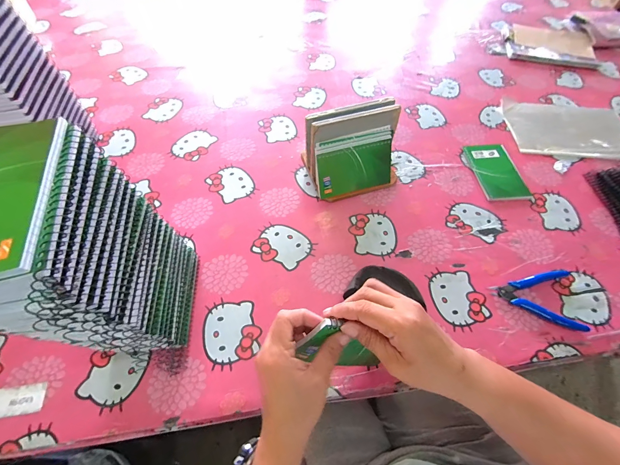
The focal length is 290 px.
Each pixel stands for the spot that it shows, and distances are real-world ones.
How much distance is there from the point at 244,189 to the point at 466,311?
1.305ft

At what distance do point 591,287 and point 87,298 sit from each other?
2.015 ft

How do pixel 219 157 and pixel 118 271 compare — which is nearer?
pixel 118 271

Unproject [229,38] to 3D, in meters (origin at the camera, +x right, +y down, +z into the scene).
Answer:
(-0.224, -0.544, 0.816)

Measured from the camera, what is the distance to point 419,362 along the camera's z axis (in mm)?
238

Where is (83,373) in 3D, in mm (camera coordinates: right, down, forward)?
(-281, 175, 363)

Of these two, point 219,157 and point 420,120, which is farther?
point 420,120

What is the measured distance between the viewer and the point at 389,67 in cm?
71.9

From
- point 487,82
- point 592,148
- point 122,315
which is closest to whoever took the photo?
point 122,315

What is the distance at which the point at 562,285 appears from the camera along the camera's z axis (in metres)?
0.433

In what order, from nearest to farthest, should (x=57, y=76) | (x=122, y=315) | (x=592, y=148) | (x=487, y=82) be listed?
(x=122, y=315) < (x=57, y=76) < (x=592, y=148) < (x=487, y=82)

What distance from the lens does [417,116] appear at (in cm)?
63.3

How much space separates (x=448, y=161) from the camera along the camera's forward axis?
56.0 centimetres

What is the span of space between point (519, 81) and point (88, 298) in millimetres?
923

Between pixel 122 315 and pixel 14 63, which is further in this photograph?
pixel 14 63

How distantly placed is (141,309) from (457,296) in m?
0.400

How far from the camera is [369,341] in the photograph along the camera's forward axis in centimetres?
26.3

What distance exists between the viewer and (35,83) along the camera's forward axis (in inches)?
16.96

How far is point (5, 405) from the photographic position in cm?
34.1

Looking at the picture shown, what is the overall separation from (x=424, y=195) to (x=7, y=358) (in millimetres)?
643

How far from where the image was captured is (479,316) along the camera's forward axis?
408 mm

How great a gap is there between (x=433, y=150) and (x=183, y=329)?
21.07 inches

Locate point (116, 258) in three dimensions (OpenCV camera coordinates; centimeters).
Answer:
(-16.6, 2.2, 25.1)
